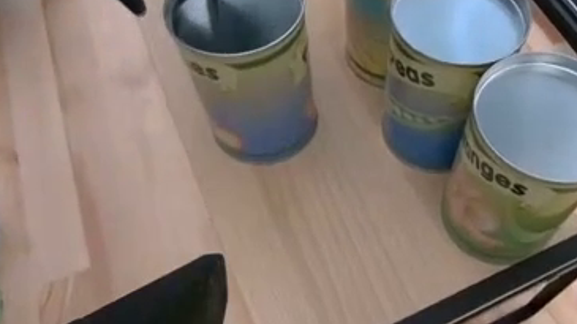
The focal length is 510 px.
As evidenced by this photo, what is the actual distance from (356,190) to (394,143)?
3.7 cm

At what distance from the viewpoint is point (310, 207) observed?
30.2cm

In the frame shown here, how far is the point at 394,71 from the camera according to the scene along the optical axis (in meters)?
0.26

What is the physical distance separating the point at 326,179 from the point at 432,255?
0.255ft

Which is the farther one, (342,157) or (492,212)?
(342,157)

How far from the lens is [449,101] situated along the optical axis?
24.8cm

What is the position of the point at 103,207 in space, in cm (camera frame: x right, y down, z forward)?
(-16.3, 4.2, 48.9)

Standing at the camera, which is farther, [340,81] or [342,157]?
[340,81]

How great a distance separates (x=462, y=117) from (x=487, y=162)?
0.05m

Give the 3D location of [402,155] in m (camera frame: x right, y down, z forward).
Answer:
(0.070, -0.004, 0.308)

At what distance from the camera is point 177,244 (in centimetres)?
46.2

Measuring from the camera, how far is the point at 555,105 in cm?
21.2

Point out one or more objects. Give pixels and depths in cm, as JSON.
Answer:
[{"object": "shelf board", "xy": [435, 318], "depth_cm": 23.2}]

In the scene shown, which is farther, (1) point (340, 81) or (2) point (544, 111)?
(1) point (340, 81)

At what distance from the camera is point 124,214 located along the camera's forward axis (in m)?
0.48

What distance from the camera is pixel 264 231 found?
29.7 centimetres

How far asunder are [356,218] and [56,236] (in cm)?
30.6

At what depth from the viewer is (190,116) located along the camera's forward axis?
0.35 metres
